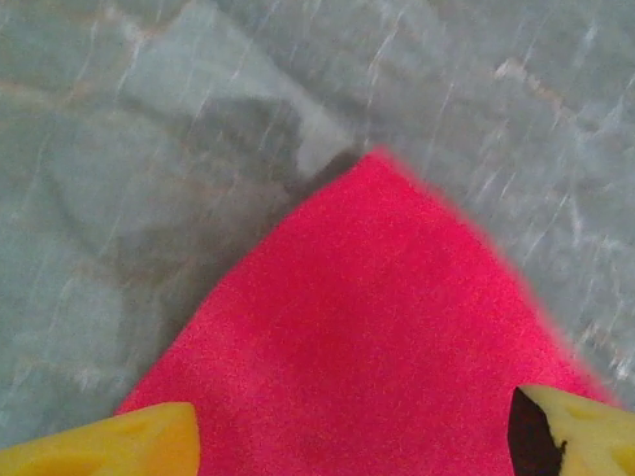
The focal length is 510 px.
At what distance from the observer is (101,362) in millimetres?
126

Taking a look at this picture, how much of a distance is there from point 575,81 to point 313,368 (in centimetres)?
10.3

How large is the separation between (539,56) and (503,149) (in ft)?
0.085

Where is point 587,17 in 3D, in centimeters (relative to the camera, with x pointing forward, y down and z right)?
(12.8, -5.8, 7.1)

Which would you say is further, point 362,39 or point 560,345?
point 560,345

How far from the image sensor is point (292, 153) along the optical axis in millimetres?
124

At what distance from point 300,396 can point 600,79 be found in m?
0.117

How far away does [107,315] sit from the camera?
12.4 cm

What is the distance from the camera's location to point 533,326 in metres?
0.141

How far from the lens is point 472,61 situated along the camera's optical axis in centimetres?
12.6

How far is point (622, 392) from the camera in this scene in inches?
5.93

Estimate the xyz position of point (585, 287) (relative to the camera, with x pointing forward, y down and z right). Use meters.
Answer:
(0.142, 0.014, 0.077)

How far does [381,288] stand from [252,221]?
0.037 metres

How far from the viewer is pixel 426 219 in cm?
13.1

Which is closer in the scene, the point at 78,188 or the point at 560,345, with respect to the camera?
the point at 78,188

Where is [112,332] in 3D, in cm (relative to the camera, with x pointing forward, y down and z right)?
(12.5, 2.3, -4.9)

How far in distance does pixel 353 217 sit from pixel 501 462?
0.278 ft

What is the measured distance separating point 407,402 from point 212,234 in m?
0.069

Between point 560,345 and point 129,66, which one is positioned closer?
point 129,66

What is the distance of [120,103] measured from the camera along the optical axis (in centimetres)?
11.6

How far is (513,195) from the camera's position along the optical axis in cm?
13.4
